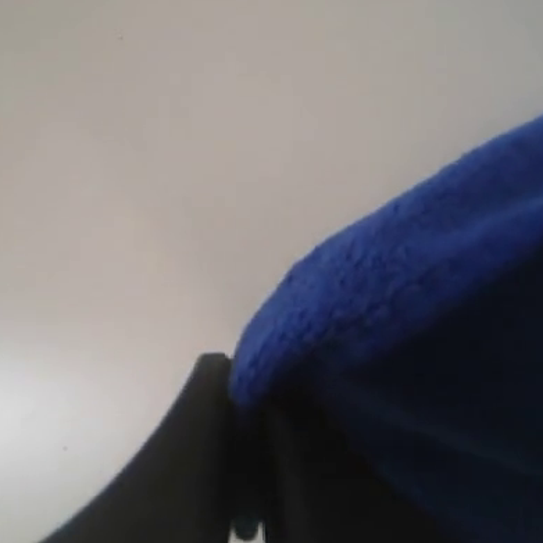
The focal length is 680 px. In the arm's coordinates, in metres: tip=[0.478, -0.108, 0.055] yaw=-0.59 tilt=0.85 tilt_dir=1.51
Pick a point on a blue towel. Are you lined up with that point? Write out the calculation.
Blue towel: at (483, 328)
Going straight down, the gripper lands at: (336, 417)
Error right in the picture: about 0.035 m
Error up in the picture: about 0.015 m
Picture right, in the arm's axes = (cos(yaw), sin(yaw)) = (cos(-0.59), sin(-0.59)) = (0.831, -0.556)
Picture up, in the arm's axes = (-sin(yaw), cos(yaw)) = (0.556, 0.831)
Move = error right * picture right + error up * picture up = 0.035 * (0.831, -0.556) + 0.015 * (0.556, 0.831) = (0.037, -0.007) m
Target = tip + move = (0.478, -0.108) + (0.037, -0.007) = (0.515, -0.115) m
Distance to move = sqrt(0.037^2 + (-0.007)^2) = 0.038 m
Lined up (within 0.02 m)? 0.038 >= 0.02, so no
